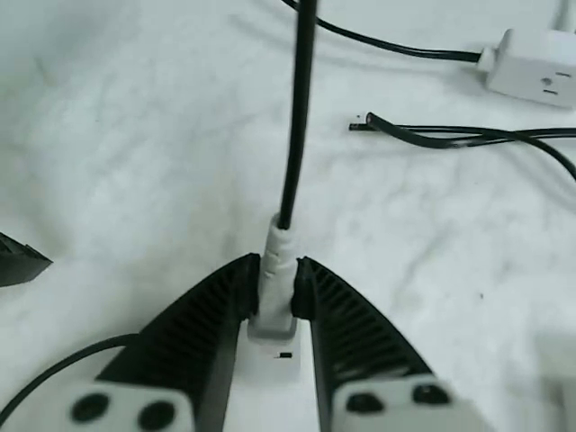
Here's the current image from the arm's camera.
Of the white outlet socket near (281, 360) and the white two-prong plug near (272, 301), the one farther from the camera is the white outlet socket.
From the lens, the point at (109, 260) is about 200 millimeters away.
distance from the white two-prong plug near (272, 301) to the white outlet socket near (281, 360) is roughly 55 millimeters
Relative to the camera, the point at (119, 135) is deeper than the point at (455, 167) by 35 millimeters.
The point at (285, 79) and the point at (501, 98) are 120 millimeters apart.
In the real scene, the point at (109, 396) and the point at (109, 260) are separated by 136 millimeters, point to point.
Going straight from the point at (119, 208) to the point at (455, 167) covers 172 millimeters.
